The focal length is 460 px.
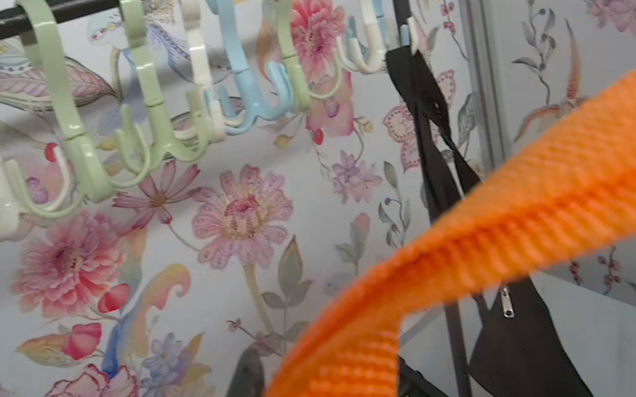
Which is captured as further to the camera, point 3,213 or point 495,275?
point 3,213

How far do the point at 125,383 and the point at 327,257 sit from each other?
315mm

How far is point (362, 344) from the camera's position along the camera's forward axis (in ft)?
0.242

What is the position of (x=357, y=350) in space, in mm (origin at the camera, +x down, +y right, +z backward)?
(21, 5, -74)

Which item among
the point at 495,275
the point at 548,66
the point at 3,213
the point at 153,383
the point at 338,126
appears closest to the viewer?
the point at 495,275

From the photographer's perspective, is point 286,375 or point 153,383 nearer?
point 286,375

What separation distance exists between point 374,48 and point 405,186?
16.05 inches

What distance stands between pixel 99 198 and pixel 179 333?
0.362 meters

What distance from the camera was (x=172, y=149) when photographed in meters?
0.329

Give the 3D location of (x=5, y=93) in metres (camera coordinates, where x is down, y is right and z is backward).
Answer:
(-0.100, -0.321, -0.436)

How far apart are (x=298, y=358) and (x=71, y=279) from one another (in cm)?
51.9

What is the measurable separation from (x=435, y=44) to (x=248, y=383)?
76.1cm

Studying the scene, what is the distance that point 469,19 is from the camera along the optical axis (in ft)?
2.549

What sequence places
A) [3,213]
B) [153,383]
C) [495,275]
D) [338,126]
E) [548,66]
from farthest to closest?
[548,66]
[338,126]
[153,383]
[3,213]
[495,275]

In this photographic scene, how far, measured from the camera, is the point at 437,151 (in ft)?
1.399

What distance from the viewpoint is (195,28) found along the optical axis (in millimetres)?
327

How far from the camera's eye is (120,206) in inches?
20.78

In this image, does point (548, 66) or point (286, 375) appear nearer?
point (286, 375)

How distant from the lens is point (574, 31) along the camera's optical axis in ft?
2.234

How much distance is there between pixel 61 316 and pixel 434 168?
1.403ft

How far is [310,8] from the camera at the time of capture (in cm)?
62.0

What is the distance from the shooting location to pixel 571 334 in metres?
0.730

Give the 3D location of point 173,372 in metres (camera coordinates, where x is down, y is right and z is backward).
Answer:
(0.202, -0.187, -0.612)
